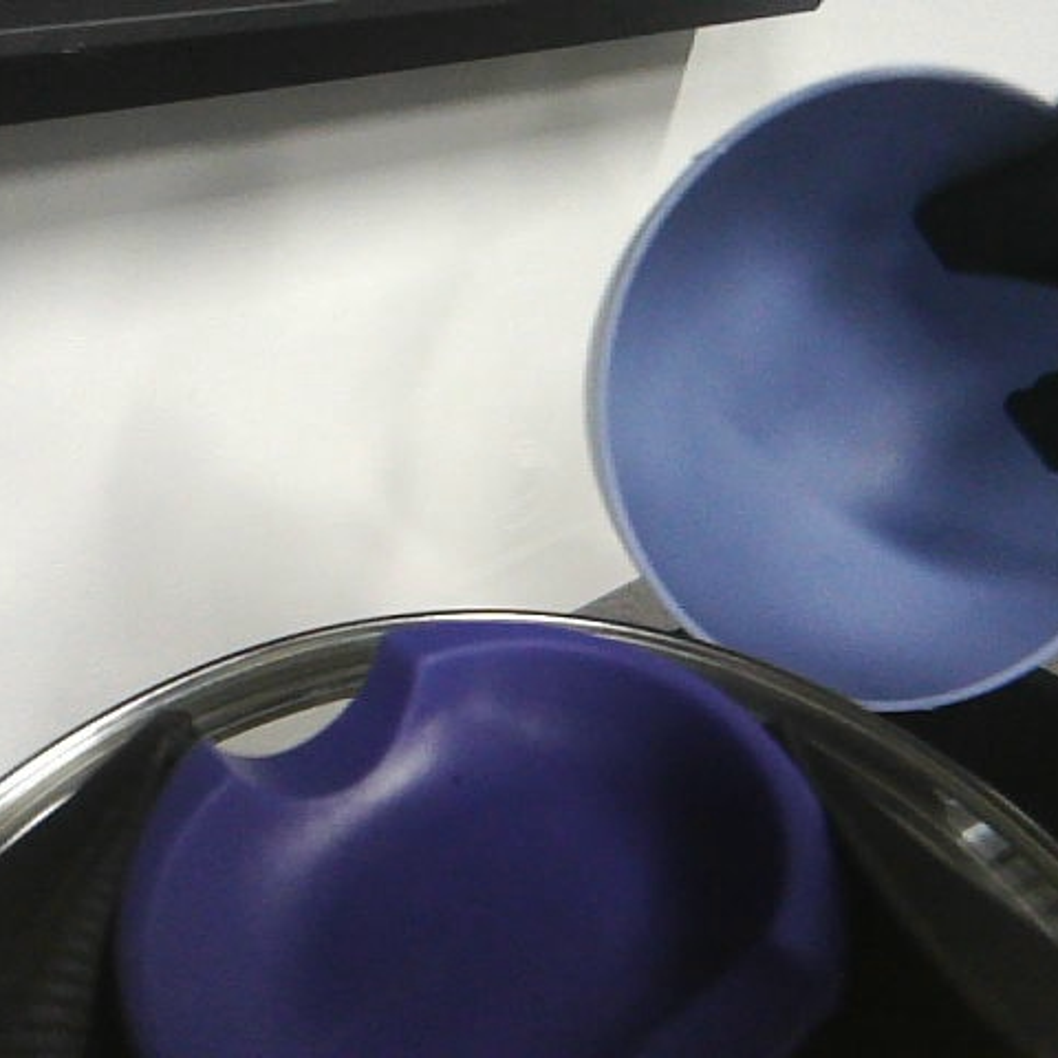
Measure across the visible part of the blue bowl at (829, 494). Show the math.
Real size: about 14.9 cm
Edges: (765, 113), (966, 694)
Size in pixels = sqrt((966 - 765)^2 + (694 - 113)^2) = 615 px
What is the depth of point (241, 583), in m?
0.462
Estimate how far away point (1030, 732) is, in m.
0.332
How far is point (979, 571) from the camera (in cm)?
29.6
